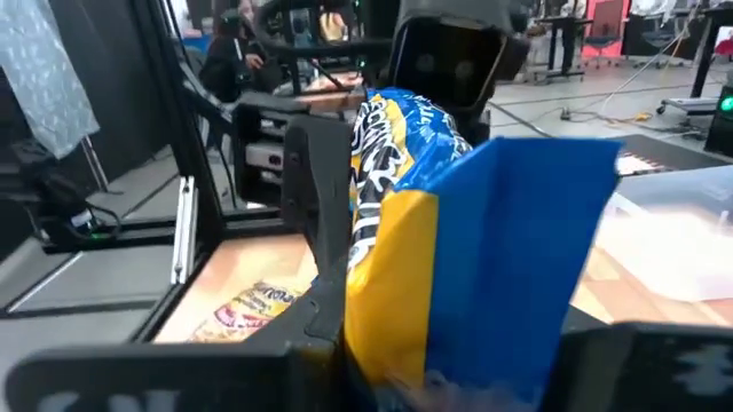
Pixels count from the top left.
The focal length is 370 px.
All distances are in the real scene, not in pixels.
As the crow flies, the spot at column 662, row 294 to the spot at column 573, row 212 is 43.0 cm.
From the viewpoint of this photo, the spot at column 330, row 279 is 8.4 cm away.
By my estimate, the spot at column 573, row 212 is 5.2 cm from the camera.
Measured from the camera, the spot at column 151, row 239 is 57.6 cm away.
Taking the spot at column 690, row 213 as the reference, the spot at column 70, row 119 is farther away by 232.6 cm.
